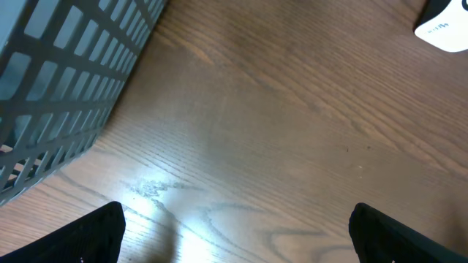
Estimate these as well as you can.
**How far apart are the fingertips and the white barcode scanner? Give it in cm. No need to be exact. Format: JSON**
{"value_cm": 45}

